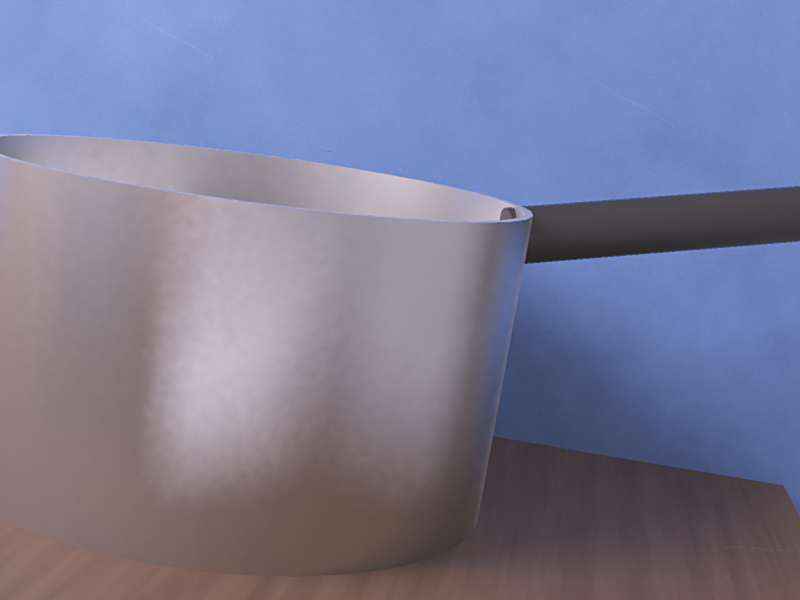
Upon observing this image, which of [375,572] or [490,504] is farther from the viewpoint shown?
[490,504]

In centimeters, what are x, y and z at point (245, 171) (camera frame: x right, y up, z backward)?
(-6.6, 5.5, -60.4)

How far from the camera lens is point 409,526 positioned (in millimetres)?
459

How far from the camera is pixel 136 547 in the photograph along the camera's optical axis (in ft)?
1.42

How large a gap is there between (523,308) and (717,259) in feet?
0.29

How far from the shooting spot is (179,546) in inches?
16.93

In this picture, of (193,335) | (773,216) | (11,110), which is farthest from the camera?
(11,110)

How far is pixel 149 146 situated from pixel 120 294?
0.18 metres

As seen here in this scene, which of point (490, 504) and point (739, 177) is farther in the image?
point (739, 177)

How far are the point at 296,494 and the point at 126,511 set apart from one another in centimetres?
5.2

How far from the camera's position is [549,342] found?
25.10 inches

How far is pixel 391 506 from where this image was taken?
0.45 metres

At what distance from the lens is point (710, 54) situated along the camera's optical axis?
61.0 cm

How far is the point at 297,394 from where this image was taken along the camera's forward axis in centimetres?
42.5

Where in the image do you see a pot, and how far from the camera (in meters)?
[276,346], 0.420 meters

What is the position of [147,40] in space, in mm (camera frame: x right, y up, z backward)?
(-115, 119, -642)

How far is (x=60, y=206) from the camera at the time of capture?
0.42 meters

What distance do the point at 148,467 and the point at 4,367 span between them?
6.1cm
